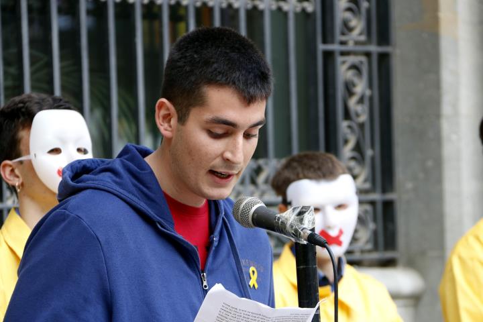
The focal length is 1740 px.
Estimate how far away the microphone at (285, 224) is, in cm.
431.2
